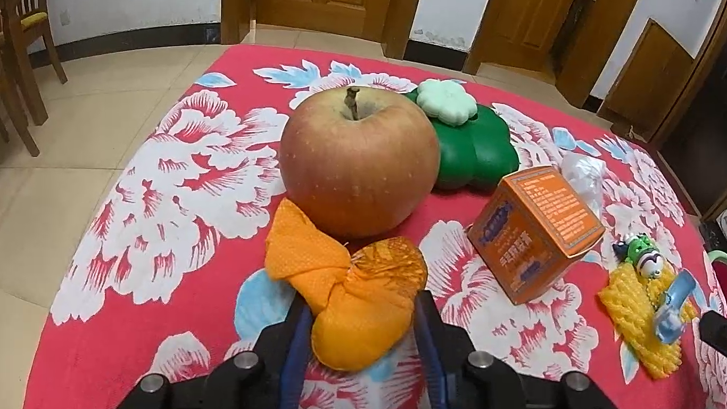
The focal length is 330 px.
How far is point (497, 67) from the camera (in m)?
1.911
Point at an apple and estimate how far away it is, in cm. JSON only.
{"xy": [358, 154], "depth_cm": 11.4}
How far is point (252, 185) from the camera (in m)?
0.165
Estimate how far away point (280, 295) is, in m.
0.130
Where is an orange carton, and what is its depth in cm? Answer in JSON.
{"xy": [536, 226], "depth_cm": 12.5}
